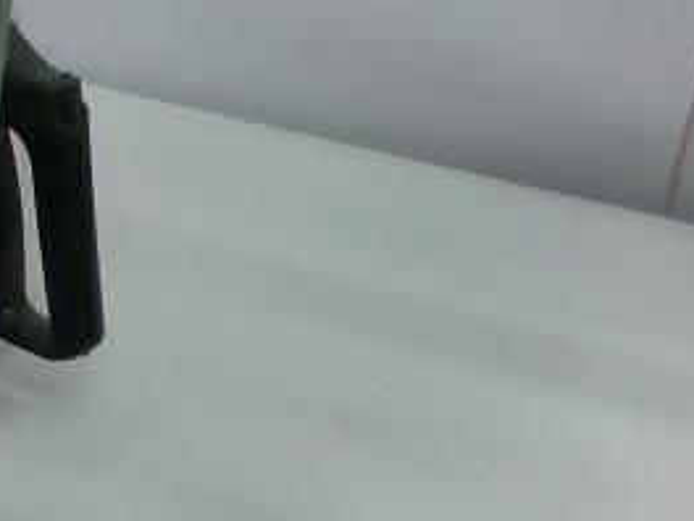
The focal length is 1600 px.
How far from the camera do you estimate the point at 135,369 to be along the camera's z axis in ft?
1.819

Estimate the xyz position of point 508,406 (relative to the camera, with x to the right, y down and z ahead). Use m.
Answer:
(0.058, 0.053, 0.588)

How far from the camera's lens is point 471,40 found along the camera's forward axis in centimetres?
87.6

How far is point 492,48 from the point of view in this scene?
875 mm

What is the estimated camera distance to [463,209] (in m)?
0.806

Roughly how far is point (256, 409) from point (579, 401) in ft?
0.429

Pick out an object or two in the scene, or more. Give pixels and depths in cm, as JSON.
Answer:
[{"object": "black handle", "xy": [43, 217], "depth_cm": 49.0}]

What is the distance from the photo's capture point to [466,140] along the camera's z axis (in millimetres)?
894

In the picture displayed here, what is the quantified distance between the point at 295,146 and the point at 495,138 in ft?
0.362

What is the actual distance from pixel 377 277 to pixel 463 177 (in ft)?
0.607

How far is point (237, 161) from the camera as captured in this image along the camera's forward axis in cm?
81.6

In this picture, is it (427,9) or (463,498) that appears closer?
(463,498)

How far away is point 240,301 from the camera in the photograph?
63.5 cm

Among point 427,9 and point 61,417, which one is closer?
point 61,417

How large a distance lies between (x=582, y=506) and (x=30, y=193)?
21.2 cm

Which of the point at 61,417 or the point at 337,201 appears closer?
the point at 61,417

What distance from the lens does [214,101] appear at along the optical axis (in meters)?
0.911

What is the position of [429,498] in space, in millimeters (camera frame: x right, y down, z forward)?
(26, 75, 508)
